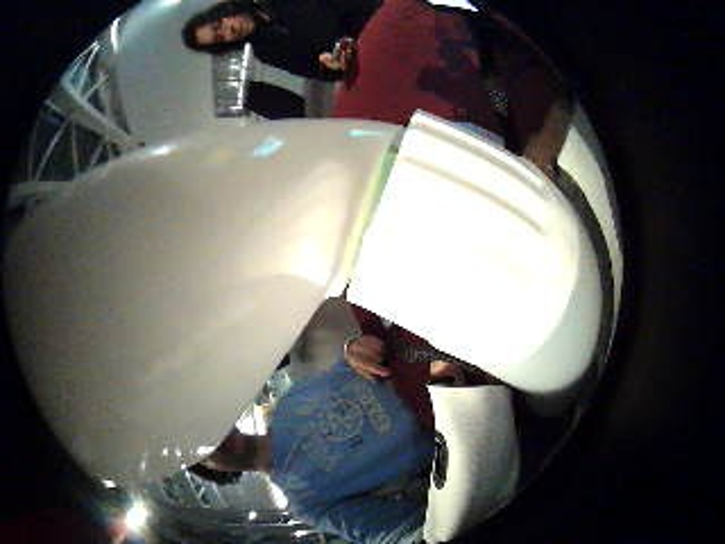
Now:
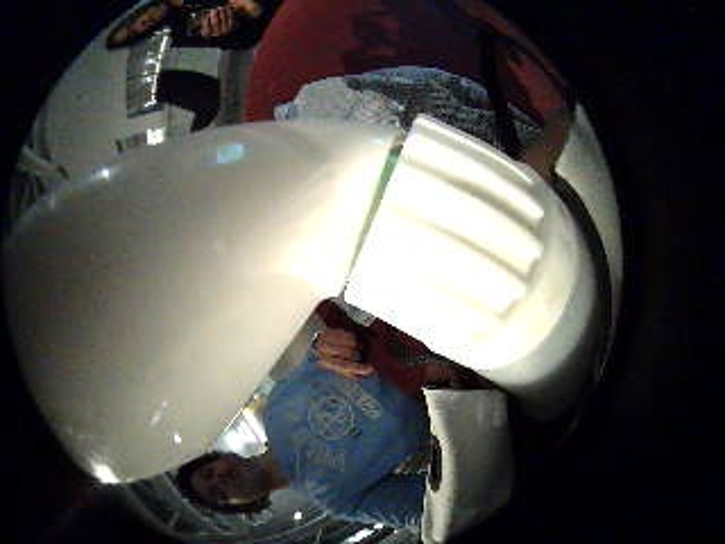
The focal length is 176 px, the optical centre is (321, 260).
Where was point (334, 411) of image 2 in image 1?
[344, 414]
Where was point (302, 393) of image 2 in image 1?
[319, 393]
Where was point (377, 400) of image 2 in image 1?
[387, 414]
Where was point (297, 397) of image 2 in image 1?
[314, 396]
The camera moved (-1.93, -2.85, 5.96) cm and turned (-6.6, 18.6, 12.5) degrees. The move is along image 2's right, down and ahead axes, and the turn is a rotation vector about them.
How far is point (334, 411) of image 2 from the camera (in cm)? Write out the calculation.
Match in image 1: (344, 414)
Lens distortion: too large to triangulate
Depth ≈ 35.8 cm
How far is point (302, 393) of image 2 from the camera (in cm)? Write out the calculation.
Match in image 1: (319, 393)
Lens distortion: too large to triangulate
Depth ≈ 42.9 cm
